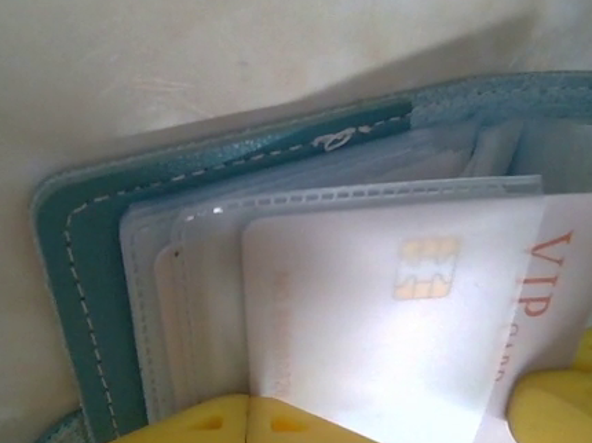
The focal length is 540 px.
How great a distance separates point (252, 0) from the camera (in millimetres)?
66

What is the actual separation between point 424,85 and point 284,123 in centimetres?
2.7

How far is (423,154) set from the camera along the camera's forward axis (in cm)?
8.7

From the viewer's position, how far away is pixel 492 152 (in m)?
0.095

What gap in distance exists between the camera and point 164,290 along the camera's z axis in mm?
72

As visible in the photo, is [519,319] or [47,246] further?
[519,319]

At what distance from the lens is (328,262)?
7.8 centimetres

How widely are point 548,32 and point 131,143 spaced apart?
0.077m

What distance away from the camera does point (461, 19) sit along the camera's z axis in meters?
0.087

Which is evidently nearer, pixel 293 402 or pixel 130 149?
pixel 130 149

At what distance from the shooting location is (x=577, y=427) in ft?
0.285

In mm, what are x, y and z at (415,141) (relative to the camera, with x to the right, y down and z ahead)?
(18, -12, 86)

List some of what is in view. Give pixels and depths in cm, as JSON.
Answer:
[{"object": "white credit card", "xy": [388, 332], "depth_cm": 8.6}]

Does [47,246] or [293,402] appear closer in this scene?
[47,246]

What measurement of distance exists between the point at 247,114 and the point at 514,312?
0.052 meters

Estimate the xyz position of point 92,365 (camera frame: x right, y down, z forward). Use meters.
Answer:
(-0.029, 0.020, 0.074)

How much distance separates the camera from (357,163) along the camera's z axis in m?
0.081
